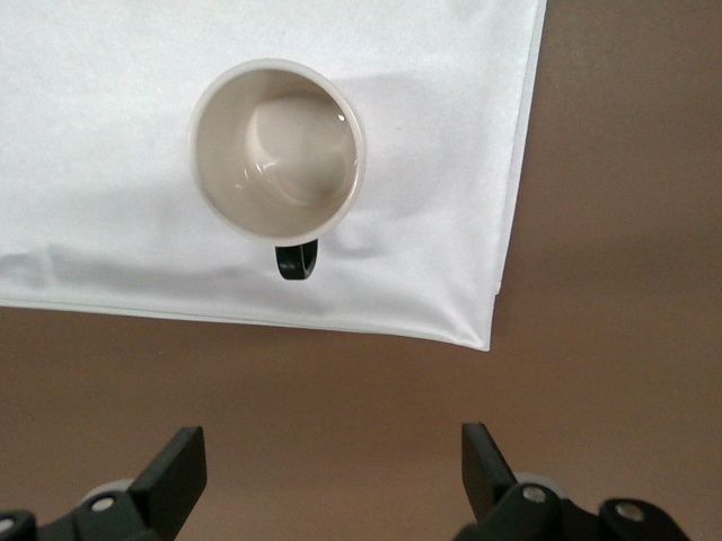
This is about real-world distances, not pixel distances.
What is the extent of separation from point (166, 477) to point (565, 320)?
0.307 metres

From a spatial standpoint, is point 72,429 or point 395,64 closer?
point 395,64

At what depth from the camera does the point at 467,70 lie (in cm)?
28.3

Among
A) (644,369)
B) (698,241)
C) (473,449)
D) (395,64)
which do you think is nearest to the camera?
(473,449)

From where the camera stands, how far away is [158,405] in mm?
393

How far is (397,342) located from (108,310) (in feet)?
0.782

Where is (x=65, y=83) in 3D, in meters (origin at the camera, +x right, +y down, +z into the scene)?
(-0.210, -0.133, 0.306)

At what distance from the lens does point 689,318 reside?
1.091 ft

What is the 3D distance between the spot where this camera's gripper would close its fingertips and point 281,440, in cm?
25.8

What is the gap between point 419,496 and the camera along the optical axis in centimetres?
40.6

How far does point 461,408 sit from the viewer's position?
0.372 m

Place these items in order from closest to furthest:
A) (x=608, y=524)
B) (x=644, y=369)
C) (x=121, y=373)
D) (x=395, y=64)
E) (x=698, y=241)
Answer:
(x=608, y=524) < (x=395, y=64) < (x=698, y=241) < (x=644, y=369) < (x=121, y=373)

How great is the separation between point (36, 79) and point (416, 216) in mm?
287

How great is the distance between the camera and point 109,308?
35.5cm

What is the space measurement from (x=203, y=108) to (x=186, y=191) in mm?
113

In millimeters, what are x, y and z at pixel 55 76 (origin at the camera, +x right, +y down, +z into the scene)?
(-217, -138, 304)

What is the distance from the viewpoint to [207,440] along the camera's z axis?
1.316 feet

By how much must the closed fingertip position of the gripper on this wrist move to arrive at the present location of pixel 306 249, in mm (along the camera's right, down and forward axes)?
(-27, -75, 126)

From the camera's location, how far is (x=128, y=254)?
1.118ft

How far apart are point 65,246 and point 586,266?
1.320 feet

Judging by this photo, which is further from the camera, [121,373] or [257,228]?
[121,373]

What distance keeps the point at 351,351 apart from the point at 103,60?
0.915 feet

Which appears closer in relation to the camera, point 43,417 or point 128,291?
point 128,291

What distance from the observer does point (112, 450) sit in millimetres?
414

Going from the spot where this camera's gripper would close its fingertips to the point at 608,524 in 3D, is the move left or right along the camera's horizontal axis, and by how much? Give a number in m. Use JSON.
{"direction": "right", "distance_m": 0.064}

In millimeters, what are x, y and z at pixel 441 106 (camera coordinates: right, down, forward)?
(52, -111, 292)

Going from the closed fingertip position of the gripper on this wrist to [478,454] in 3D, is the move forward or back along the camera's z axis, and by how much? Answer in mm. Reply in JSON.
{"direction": "back", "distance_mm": 37}
